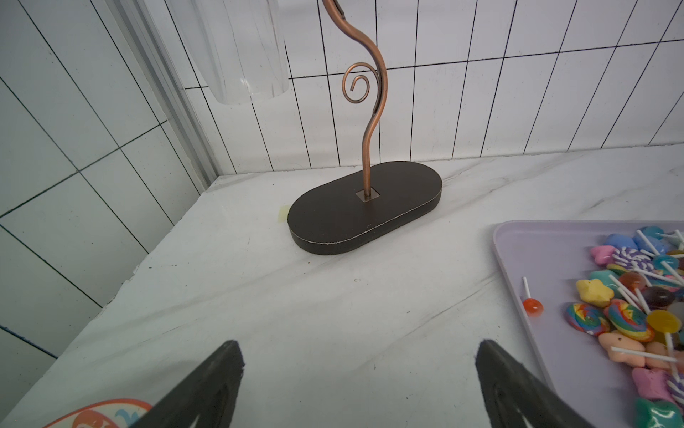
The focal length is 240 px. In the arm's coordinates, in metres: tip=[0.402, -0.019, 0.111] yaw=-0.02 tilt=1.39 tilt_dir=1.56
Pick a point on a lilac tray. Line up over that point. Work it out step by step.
Lilac tray: pixel (542, 250)
Going straight down, the gripper lands at: (365, 426)
Gap right in the picture ≈ 0.180 m
Gap up in the picture ≈ 0.123 m
Picture right, in the arm's axes = (cos(yaw), sin(yaw)) = (cos(-0.02), sin(-0.02)) = (1.000, -0.020)
Picture up, in the arm's axes = (-sin(yaw), cos(yaw)) = (0.020, 1.000)
Move = gap right × picture right + gap up × picture up = 0.180 × (1.000, -0.020) + 0.123 × (0.020, 1.000) = (0.182, 0.119) m
New position = tip + move = (0.402, -0.019) + (0.182, 0.119) = (0.584, 0.100) m
Distance to move = √(0.182² + 0.119²) = 0.217 m
Lined up already (within 0.02 m)? 0.217 ≥ 0.02, so no
